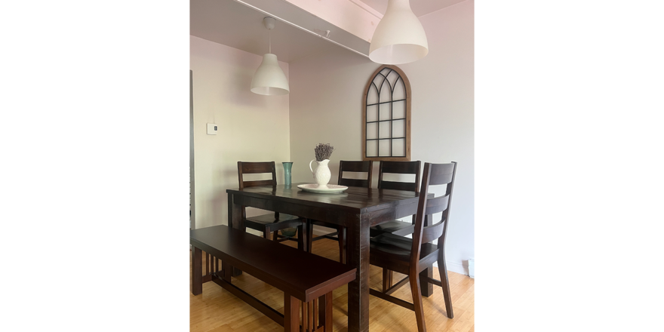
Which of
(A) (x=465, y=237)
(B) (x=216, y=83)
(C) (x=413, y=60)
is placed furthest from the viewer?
(B) (x=216, y=83)

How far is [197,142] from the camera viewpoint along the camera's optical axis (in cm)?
326

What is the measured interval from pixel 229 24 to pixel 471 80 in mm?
2262

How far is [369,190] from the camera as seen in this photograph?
2400 mm

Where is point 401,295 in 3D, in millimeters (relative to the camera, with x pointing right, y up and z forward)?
(477, -895, 2146)

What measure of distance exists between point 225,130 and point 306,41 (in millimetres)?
1344

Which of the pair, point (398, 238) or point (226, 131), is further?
point (226, 131)

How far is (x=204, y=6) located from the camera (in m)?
2.65

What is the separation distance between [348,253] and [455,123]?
5.12 feet

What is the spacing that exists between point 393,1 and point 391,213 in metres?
1.29

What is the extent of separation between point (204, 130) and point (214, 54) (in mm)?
856

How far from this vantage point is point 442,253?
1822mm

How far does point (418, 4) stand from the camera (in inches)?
102

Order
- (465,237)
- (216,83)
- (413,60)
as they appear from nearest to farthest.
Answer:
1. (413,60)
2. (465,237)
3. (216,83)

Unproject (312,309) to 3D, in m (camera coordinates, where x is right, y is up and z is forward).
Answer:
(-0.10, -0.69, 1.50)

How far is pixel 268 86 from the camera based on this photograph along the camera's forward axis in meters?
2.67

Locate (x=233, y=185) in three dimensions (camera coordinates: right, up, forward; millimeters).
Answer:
(-1142, -223, 3600)

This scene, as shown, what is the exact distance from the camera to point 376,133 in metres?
3.17

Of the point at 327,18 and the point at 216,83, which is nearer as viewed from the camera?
the point at 327,18

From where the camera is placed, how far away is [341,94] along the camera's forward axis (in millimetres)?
3533

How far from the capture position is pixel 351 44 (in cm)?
283

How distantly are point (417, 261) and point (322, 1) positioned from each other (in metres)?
1.92

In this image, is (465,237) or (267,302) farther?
(465,237)
